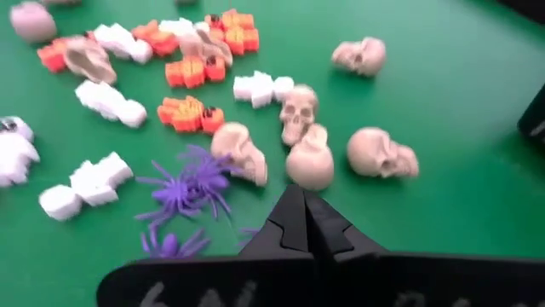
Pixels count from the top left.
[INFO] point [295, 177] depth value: 5.1 in
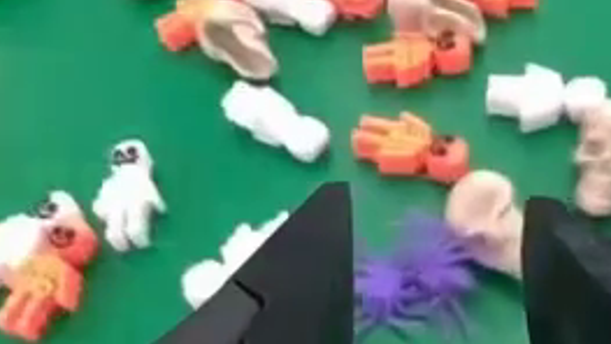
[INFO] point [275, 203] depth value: 9.1 in
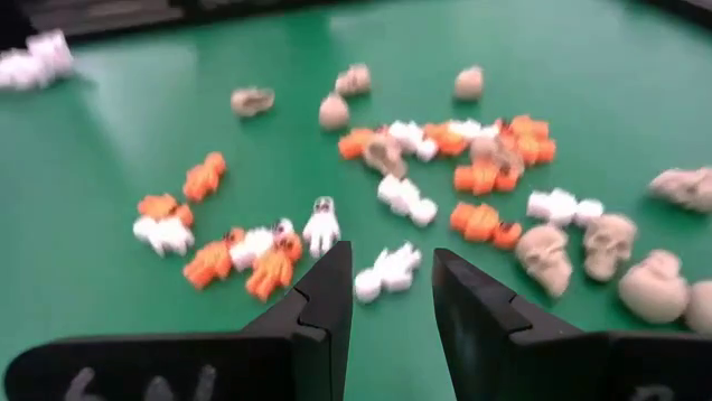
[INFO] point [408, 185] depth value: 7.9 in
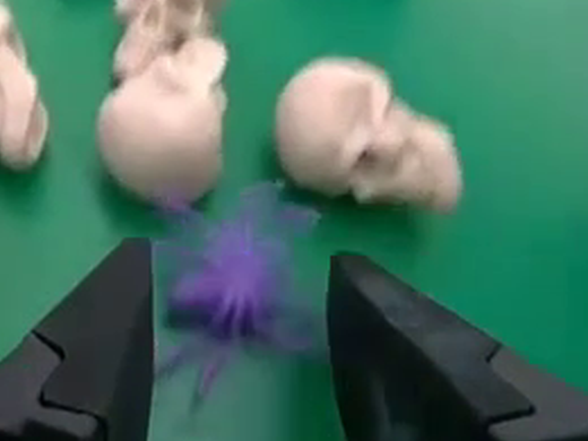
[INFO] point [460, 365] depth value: 2.9 in
